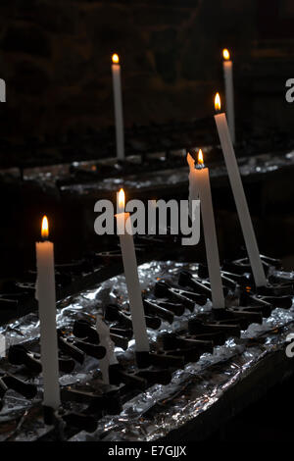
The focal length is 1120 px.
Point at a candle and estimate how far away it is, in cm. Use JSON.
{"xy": [47, 318], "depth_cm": 96.3}
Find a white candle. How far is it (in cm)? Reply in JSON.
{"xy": [238, 195], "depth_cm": 123.0}
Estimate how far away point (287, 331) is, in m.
1.177
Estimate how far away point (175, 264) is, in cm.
143.9
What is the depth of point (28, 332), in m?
1.189
